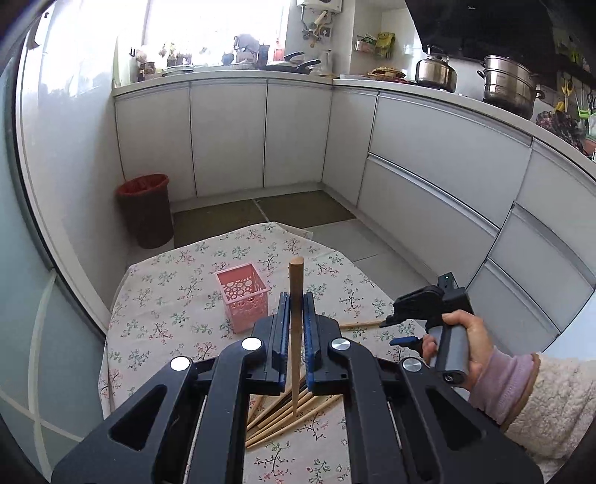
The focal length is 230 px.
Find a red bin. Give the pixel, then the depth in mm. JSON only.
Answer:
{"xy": [146, 208], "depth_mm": 826}

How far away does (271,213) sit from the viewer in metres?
1.285

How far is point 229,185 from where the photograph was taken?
1260mm

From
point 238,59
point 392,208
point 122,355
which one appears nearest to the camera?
point 122,355

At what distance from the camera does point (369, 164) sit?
1066 mm

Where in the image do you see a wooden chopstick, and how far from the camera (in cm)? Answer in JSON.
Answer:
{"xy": [297, 283], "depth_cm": 12.1}

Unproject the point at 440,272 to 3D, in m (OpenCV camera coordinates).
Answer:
(0.588, 0.120, 0.819)

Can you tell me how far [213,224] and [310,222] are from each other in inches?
20.53

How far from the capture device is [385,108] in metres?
0.859

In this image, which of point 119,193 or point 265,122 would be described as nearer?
point 119,193

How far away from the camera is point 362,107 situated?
98.4cm

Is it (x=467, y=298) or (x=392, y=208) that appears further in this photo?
(x=392, y=208)

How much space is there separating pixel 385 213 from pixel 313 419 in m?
0.969

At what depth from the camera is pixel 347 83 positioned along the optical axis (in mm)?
993

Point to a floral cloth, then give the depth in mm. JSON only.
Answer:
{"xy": [168, 298], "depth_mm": 441}

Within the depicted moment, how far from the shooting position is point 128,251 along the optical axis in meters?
0.902

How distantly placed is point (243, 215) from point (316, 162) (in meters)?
0.578

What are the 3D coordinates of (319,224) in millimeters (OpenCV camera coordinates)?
(116, -103, 1231)

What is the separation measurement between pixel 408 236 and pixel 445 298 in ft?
2.493

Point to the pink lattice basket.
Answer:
[242,294]

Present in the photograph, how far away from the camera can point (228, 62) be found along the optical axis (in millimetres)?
1226
